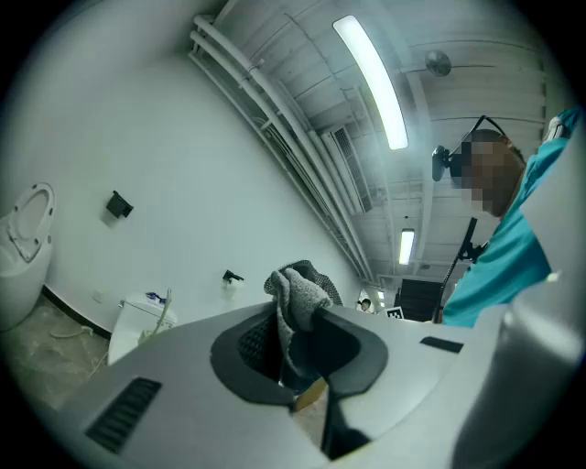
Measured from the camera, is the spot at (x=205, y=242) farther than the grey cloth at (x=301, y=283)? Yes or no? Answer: Yes
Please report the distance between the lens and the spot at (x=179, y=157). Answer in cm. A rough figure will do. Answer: 90 centimetres
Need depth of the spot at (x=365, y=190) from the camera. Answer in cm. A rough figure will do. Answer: 172 centimetres
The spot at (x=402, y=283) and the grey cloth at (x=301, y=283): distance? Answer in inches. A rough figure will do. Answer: 191 inches
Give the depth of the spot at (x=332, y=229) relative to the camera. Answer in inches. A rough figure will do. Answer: 101 inches
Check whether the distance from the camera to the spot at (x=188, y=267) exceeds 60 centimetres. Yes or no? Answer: Yes
